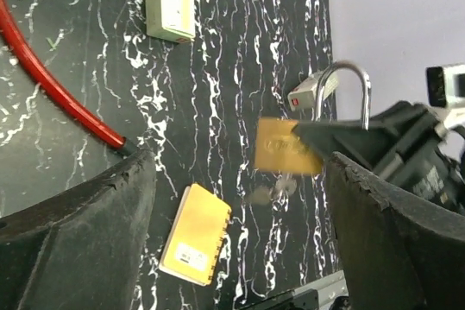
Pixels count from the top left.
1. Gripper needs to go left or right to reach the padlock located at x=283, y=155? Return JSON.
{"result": "right"}
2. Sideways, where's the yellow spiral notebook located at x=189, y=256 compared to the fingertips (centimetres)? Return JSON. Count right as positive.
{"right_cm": -6.5}
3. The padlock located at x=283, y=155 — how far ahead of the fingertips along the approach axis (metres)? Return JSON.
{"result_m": 0.117}
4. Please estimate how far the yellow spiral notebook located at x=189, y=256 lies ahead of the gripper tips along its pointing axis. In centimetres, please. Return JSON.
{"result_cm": 7.5}
